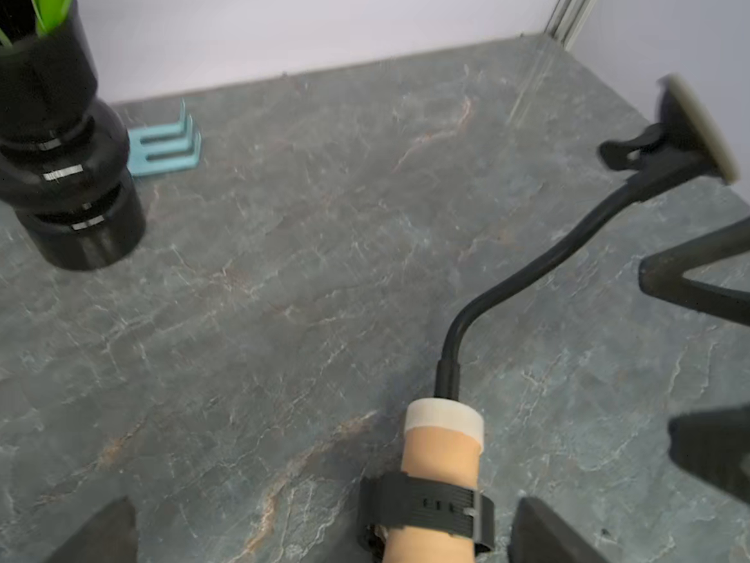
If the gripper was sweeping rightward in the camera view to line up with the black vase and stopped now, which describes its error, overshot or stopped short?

overshot

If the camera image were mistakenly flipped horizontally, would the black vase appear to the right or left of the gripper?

right

